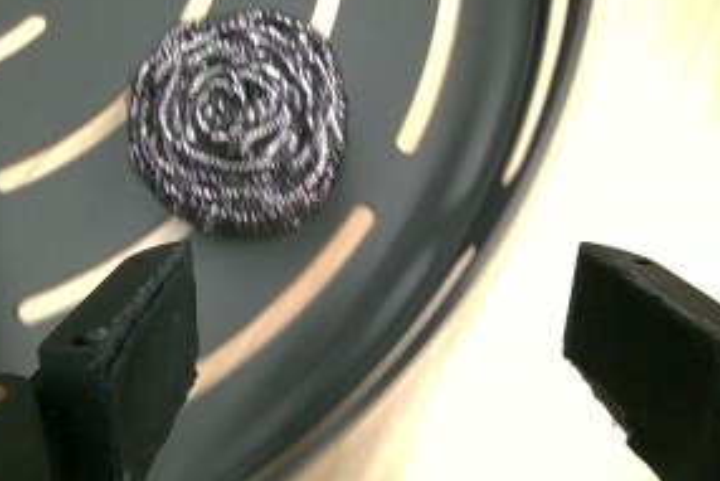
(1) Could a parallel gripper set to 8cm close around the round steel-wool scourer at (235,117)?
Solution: yes
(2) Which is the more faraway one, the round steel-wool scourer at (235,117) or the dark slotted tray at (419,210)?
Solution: dark slotted tray
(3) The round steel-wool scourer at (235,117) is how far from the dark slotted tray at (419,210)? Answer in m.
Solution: 0.068
